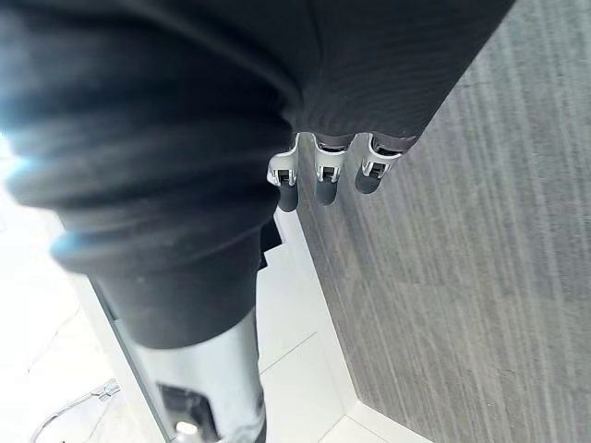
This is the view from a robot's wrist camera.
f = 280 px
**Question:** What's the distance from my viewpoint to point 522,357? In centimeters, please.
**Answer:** about 65.1 centimeters

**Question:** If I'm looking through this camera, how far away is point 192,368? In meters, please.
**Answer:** about 0.066 meters

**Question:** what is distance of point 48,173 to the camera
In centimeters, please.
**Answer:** about 4.7 centimeters

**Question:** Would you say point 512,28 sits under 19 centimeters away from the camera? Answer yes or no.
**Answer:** no

